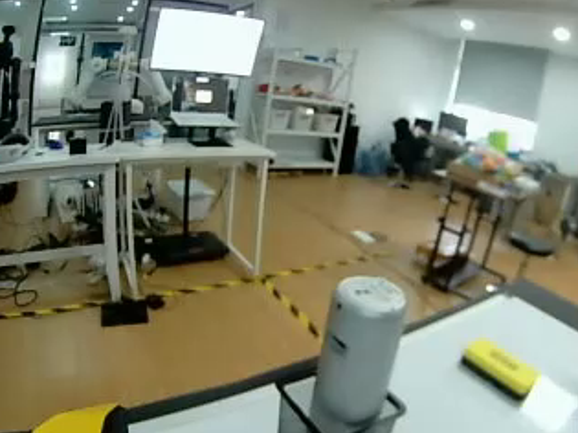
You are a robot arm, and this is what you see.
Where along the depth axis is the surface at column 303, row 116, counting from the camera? 4.77 meters
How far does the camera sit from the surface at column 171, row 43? 1.94 meters
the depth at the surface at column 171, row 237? 2.54 meters
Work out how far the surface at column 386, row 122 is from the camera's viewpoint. 5.66 meters
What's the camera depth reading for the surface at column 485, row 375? 0.44 meters
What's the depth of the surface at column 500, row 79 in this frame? 4.81 meters
